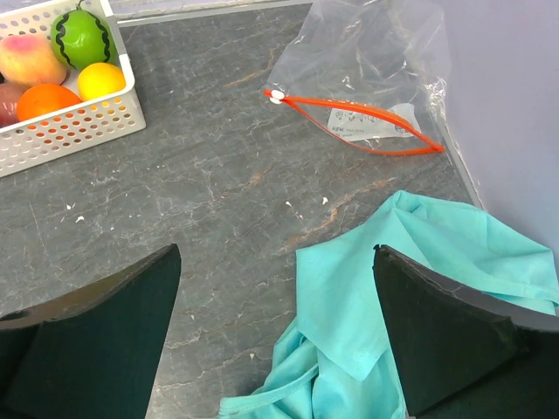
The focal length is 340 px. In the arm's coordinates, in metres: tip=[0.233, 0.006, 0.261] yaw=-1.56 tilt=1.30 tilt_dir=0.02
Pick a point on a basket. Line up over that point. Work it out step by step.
Basket: pixel (66, 131)
Where the gripper would land: (282, 316)
Offset right in the picture ≈ -0.273 m
Offset up in the picture ≈ 0.220 m
Picture right, in the arm's axes = (cos(yaw), sin(yaw)) = (cos(-1.56), sin(-1.56)) = (0.011, -1.000)
Picture up, in the arm's axes = (-sin(yaw), cos(yaw)) = (1.000, 0.011)
Move = offset right × picture right + offset up × picture up = -0.273 × (0.011, -1.000) + 0.220 × (1.000, 0.011) = (0.217, 0.275) m
Goal = tip + move = (0.233, 0.006) + (0.217, 0.275) = (0.450, 0.281) m
Distance to move = √(0.217² + 0.275²) = 0.350 m
Lined up before the move (within 0.02 m)? 0.350 ≥ 0.02, so no
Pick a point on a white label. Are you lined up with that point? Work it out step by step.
White label: pixel (350, 126)
Where the gripper would land: (282, 316)
Offset right in the picture ≈ 0.099 m
Offset up in the picture ≈ 0.260 m
Picture right, in the arm's axes = (cos(yaw), sin(yaw)) = (cos(-1.56), sin(-1.56)) = (0.011, -1.000)
Picture up, in the arm's axes = (-sin(yaw), cos(yaw)) = (1.000, 0.011)
Move = offset right × picture right + offset up × picture up = 0.099 × (0.011, -1.000) + 0.260 × (1.000, 0.011) = (0.261, -0.096) m
Goal = tip + move = (0.233, 0.006) + (0.261, -0.096) = (0.494, -0.090) m
Distance to move = √(0.261² + (-0.096)²) = 0.278 m
Lined up (within 0.02 m)? 0.278 ≥ 0.02, so no
